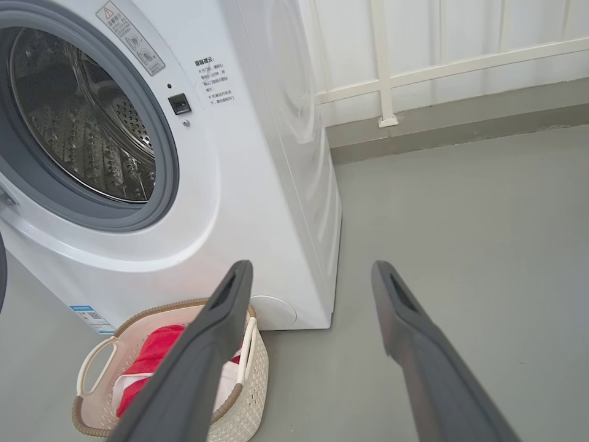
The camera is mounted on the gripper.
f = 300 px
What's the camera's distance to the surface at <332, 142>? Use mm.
1151 mm
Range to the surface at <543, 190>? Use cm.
74.1 cm
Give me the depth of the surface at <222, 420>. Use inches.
15.1 in
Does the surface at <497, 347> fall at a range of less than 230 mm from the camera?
no
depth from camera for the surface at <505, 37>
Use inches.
38.4 in
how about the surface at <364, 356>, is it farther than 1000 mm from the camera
no
